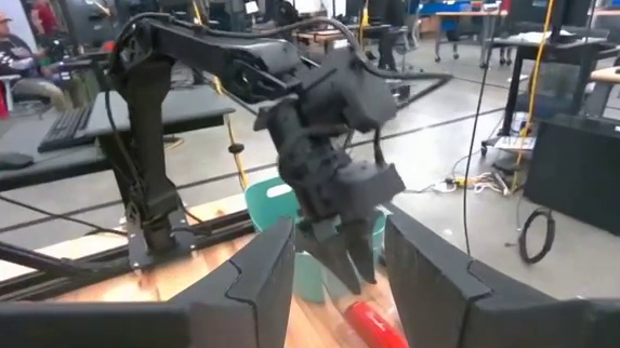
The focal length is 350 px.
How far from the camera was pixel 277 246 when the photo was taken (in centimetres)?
8.0

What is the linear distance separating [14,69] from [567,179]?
534.2cm

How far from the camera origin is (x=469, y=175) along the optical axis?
2.765 meters

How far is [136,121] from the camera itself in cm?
54.7

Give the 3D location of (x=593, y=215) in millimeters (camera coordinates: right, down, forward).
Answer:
(1664, 244, 2036)

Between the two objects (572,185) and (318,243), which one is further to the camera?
(572,185)

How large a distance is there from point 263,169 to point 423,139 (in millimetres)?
1612

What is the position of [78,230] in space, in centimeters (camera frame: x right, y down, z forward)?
(-157.9, 38.7, 236.9)

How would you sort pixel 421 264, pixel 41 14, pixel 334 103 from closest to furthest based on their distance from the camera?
pixel 421 264 → pixel 334 103 → pixel 41 14

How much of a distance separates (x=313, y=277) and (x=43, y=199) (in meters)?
3.102

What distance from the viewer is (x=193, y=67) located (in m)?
0.416

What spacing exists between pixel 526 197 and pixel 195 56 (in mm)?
2580

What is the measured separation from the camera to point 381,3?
14.270 ft

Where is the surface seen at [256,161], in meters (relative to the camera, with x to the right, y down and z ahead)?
(-0.493, -0.117, 3.262)

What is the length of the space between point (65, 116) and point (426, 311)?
1.712m

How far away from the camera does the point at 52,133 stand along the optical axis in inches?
47.75

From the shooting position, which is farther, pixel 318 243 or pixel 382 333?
pixel 382 333

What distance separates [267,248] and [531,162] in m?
2.658

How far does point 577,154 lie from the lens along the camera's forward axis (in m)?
2.017

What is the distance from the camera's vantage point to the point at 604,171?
1.919 metres

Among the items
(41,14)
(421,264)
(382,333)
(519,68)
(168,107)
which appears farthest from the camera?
(41,14)

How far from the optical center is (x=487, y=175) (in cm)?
270.2

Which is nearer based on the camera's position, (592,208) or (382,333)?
(382,333)
